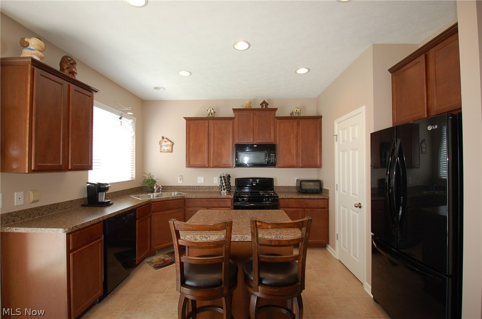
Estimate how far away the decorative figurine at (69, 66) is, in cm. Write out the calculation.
Opposite edges: (68, 55), (68, 75)
Physical size ≈ 22.0 cm
Size in pixels = 75 − 55 = 20 px
Focal length ≈ 200 px
Distance from the camera = focal length × physical size ÷ size in pixels = 200 × 22.0 ÷ 20 = 220.0 cm
